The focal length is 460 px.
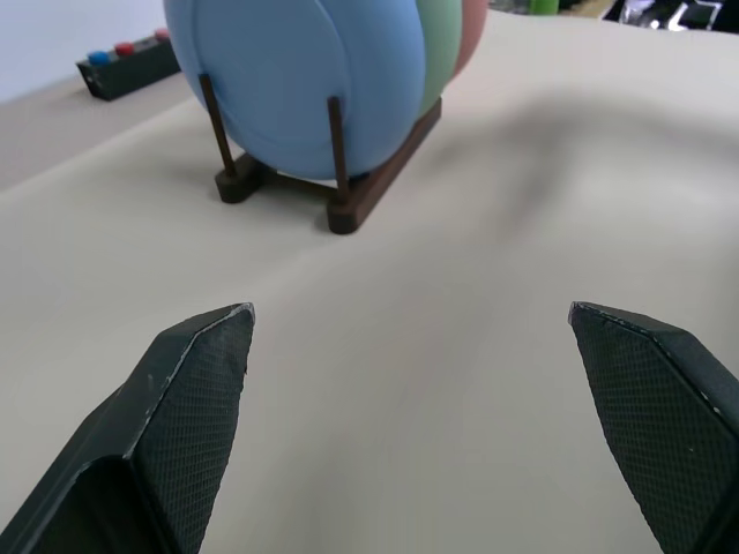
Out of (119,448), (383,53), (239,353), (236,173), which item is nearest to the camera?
(119,448)

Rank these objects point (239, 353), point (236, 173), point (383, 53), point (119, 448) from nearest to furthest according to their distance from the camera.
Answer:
point (119, 448) → point (239, 353) → point (383, 53) → point (236, 173)

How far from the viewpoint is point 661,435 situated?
0.07 metres

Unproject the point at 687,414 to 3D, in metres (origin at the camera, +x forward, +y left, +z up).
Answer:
(0.064, -0.045, -0.019)

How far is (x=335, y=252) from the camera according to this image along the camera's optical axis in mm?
322

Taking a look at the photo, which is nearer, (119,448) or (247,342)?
(119,448)

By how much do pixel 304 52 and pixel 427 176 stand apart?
164 mm

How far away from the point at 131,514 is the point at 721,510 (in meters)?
0.08

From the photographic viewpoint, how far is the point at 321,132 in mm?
294

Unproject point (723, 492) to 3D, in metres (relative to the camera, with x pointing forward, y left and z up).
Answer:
(0.061, -0.047, -0.029)

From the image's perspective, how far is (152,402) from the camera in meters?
0.06

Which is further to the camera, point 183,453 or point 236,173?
point 236,173

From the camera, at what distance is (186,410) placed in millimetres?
67

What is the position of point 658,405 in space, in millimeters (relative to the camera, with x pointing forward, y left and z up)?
(70, -45, -20)

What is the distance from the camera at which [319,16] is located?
236 mm

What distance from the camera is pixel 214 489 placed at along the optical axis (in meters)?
0.08

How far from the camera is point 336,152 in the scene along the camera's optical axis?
293 mm

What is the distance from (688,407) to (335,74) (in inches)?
9.68

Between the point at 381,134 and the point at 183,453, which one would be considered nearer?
the point at 183,453

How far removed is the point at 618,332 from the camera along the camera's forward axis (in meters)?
0.08

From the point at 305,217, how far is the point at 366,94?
116 millimetres

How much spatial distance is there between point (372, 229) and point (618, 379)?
0.27 m
